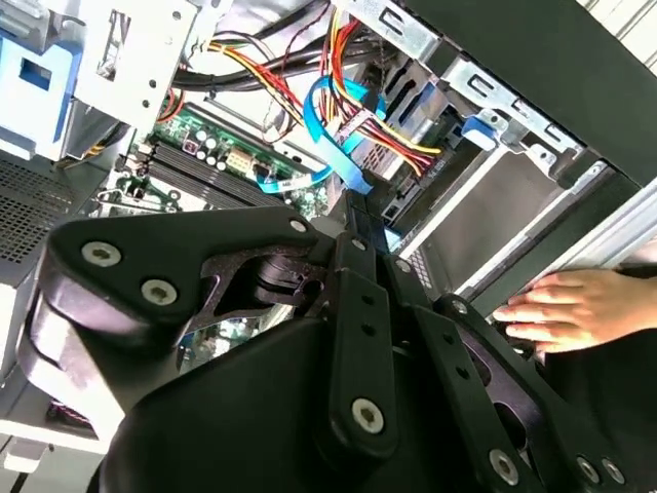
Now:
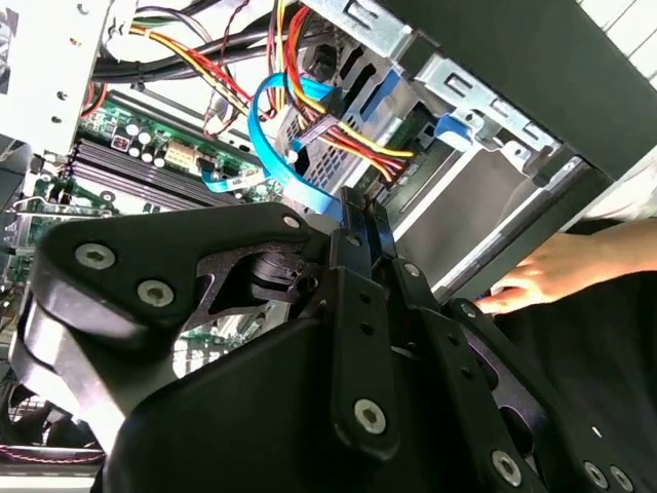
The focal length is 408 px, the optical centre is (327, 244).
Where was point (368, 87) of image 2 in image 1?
[407, 98]
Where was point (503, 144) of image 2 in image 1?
[528, 147]
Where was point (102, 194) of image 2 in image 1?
[170, 193]
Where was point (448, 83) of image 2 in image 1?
[471, 84]
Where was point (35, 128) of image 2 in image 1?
[129, 109]
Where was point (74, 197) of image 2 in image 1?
[147, 194]
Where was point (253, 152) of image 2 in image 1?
[304, 162]
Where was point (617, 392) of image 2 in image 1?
out of view
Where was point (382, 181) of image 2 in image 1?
[413, 177]
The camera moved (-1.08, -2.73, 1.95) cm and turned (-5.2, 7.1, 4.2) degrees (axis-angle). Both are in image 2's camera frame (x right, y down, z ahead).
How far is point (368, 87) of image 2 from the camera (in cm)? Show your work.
Match in image 1: (407, 98)
Lens distortion: small
With the camera's turn undone = (407, 98) rotated by (5.2, -7.1, -4.2) degrees = (345, 53)
Parallax in y = 53 - 87 = -34 px
Pixels from centre = 53 - 244 = -191 px
Depth = (focal length * move down - pixels from centre * move ahead) / parallax = (408 * (-2.73) - (-191) * 1.95) / (-34) = (-1113.84 - (-372.45)) / (-34) = -741.39 / (-34) = 21.8 cm
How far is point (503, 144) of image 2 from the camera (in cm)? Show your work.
Match in image 1: (528, 147)
Lens distortion: small
With the camera's turn undone = (528, 147) rotated by (5.2, -7.1, -4.2) degrees = (464, 100)
Parallax in y = 100 - 144 = -44 px
Pixels from centre = 100 - 244 = -144 px
Depth = (focal length * move down - pixels from centre * move ahead) / parallax = (408 * (-2.73) - (-144) * 1.95) / (-44) = (-1113.84 - (-280.8)) / (-44) = -833.04 / (-44) = 18.9 cm
